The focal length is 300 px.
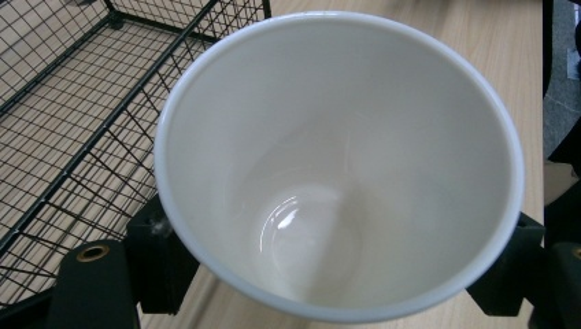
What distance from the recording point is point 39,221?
0.716 feet

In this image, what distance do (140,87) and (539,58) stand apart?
357mm

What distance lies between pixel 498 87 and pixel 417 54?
276 millimetres

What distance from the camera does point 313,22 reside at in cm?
6.3

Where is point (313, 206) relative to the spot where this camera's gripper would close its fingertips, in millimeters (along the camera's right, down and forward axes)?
(0, 10, 11)

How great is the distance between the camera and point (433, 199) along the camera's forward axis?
0.228 ft

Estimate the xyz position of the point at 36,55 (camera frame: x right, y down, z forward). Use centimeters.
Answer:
(-26.8, -11.5, 31.1)

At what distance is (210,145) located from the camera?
6.8 centimetres

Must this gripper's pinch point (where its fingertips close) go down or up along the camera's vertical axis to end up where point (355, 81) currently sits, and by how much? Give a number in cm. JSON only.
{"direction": "up", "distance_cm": 2.8}

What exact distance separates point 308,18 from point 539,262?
7.4 centimetres

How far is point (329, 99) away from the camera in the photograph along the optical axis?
0.08 m

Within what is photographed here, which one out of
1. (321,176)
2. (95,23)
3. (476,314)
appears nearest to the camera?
(321,176)

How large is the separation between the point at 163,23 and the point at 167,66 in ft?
0.20

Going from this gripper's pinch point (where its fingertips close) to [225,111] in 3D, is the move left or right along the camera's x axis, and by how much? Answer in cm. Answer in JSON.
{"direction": "left", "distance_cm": 2.5}

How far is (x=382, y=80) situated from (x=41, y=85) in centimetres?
35.0

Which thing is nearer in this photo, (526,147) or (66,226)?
(66,226)

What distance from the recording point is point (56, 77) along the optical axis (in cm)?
29.5

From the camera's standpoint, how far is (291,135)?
0.09 metres

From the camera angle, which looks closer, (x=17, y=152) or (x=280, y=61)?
(x=280, y=61)

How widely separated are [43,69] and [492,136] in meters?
0.39

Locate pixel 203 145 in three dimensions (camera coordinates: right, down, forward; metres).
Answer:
(-0.019, -0.004, 0.065)

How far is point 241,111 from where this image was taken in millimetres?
74

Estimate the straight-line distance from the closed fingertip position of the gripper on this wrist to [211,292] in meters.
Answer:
0.13

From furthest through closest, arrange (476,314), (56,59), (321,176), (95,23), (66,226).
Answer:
(95,23) → (56,59) → (66,226) → (476,314) → (321,176)

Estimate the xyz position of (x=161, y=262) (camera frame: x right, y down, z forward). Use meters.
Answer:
(-0.029, 0.022, 0.067)

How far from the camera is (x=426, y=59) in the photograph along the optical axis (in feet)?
0.20

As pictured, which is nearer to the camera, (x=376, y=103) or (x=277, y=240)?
(x=376, y=103)
